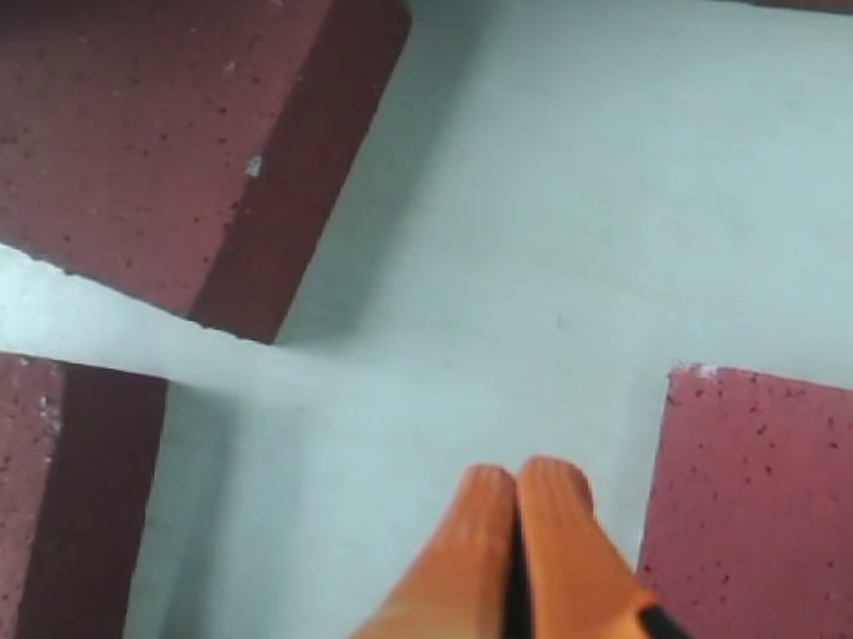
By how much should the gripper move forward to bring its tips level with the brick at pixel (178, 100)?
About 15 cm.
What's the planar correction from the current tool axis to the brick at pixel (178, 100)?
10 cm to the left / 4 cm up.
